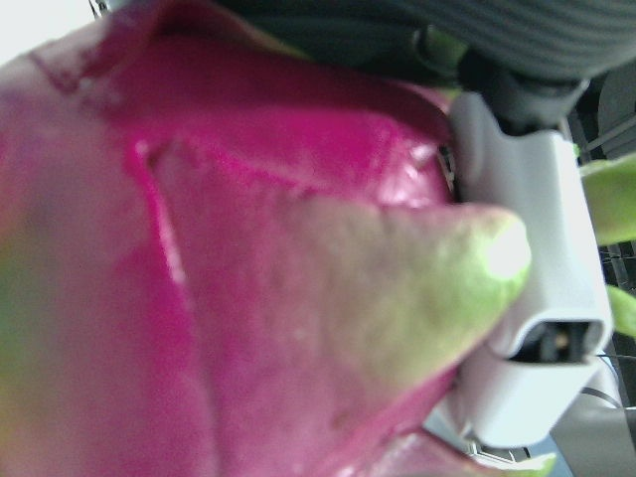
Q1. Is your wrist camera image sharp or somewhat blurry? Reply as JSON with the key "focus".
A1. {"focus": "somewhat blurry"}

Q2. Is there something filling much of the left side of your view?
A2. Yes, there is.

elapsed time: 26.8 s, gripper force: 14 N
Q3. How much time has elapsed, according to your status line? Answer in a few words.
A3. 26.8 s

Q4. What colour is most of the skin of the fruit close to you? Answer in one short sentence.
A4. Most of its skin is pinkish-magenta.

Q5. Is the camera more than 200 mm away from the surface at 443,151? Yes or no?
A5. No.

